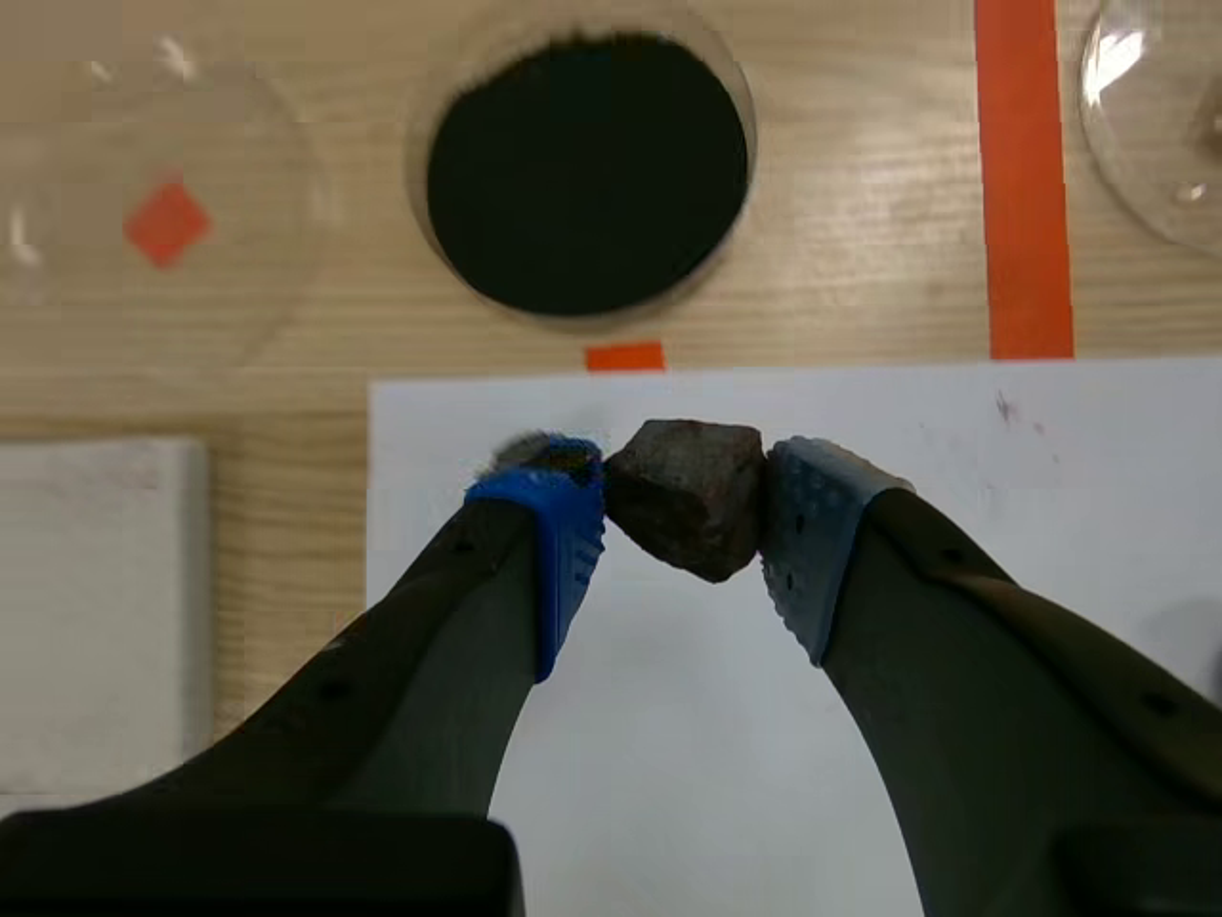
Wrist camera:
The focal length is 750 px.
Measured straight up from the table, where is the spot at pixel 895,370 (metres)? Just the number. 0.000
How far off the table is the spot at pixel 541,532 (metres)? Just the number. 0.080
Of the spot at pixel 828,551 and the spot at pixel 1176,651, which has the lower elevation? spot at pixel 1176,651
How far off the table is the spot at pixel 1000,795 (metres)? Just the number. 0.106
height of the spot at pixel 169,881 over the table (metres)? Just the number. 0.143
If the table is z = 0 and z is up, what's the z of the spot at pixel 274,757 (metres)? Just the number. 0.122
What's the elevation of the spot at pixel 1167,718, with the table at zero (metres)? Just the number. 0.118
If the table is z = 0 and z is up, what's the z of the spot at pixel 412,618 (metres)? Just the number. 0.106
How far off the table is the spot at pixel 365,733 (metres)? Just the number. 0.120
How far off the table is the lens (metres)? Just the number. 0.189
